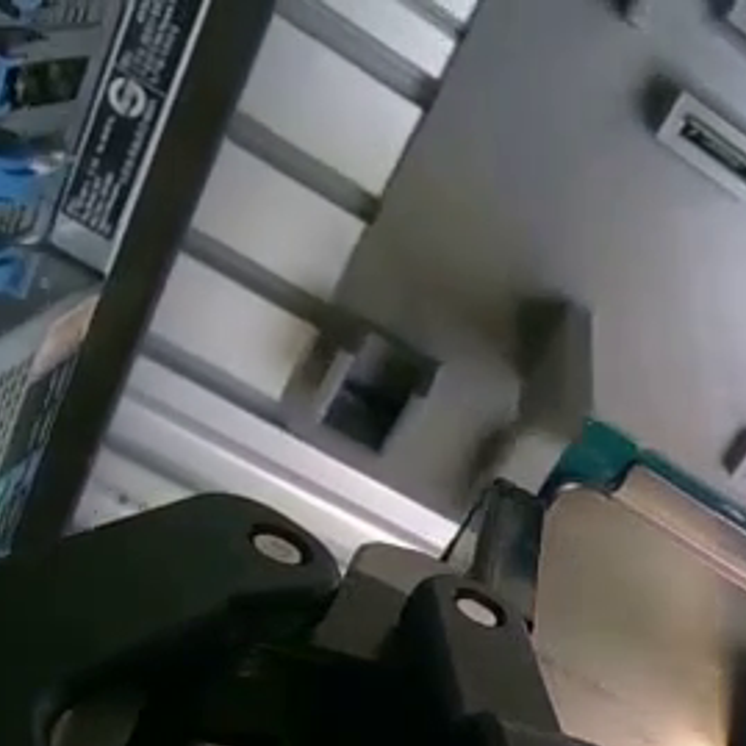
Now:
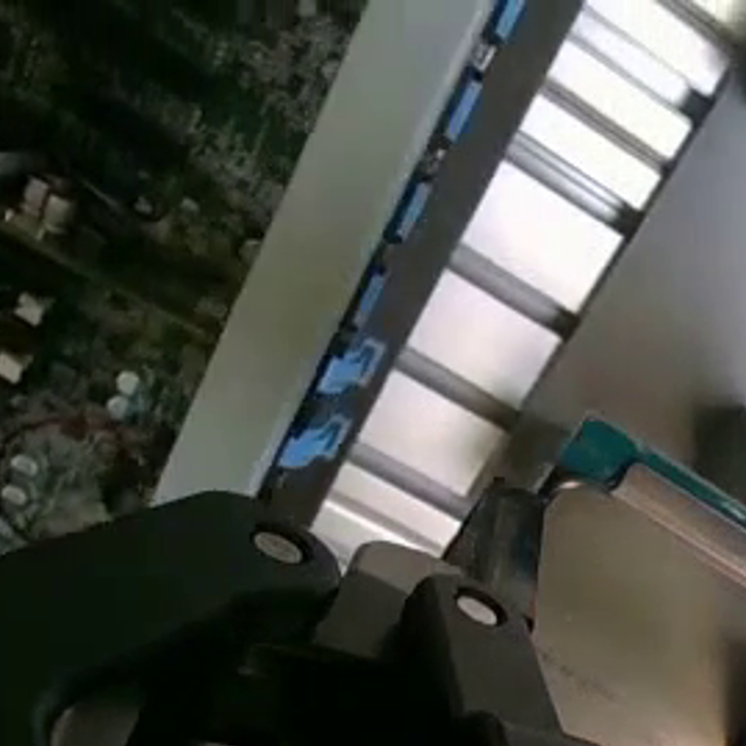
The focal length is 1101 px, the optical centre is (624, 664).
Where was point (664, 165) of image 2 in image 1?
[457, 28]
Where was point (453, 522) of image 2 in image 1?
[268, 428]
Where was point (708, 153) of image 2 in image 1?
[504, 17]
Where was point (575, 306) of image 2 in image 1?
[376, 188]
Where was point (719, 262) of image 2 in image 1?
[525, 136]
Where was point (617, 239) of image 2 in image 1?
[415, 113]
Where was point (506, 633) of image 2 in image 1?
on the gripper
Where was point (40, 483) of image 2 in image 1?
out of view
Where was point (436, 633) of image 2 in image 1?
on the gripper
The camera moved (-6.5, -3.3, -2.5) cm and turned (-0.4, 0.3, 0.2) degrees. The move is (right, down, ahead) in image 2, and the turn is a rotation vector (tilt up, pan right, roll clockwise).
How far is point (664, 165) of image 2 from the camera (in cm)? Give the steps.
In image 1: (457, 28)
Lens distortion: small
Corrected for the turn = (457, 28) rotated by (0.4, -0.3, -0.2) degrees = (448, 18)
Parallax in x = 448 - 664 = -216 px
Pixels from centre = 448 - 624 = -176 px
Depth = (focal length · move right - pixels from centre · move ahead) / parallax = (1101 · (-6.5) - (-176) · (-2.5)) / (-216) = (-7156.5 - 440) / (-216) = -7596.5 / (-216) = 35.2 cm
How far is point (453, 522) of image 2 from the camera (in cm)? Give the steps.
In image 1: (268, 428)
Lens distortion: small
Corrected for the turn = (268, 428) rotated by (0.4, -0.3, -0.2) degrees = (260, 421)
Parallax in x = 260 - 453 = -193 px
Pixels from centre = 260 - 624 = -364 px
Depth = (focal length · move right - pixels from centre · move ahead) / parallax = (1101 · (-6.5) - (-364) · (-2.5)) / (-193) = (-7156.5 - 910) / (-193) = -8066.5 / (-193) = 41.8 cm
